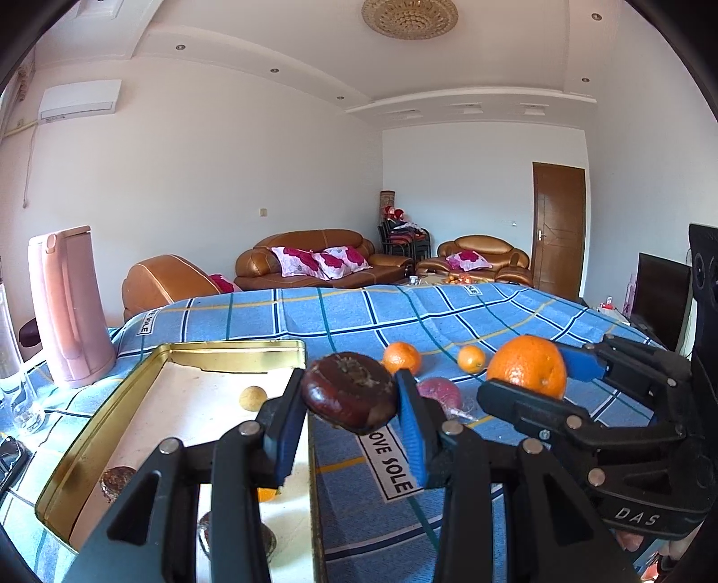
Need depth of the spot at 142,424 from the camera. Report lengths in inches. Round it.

8 in

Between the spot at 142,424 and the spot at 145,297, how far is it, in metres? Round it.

1.32 m

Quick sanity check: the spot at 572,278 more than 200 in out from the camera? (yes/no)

no

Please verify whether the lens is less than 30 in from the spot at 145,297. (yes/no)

no

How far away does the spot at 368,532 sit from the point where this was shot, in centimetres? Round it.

13 cm

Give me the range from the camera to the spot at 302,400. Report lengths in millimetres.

96 mm

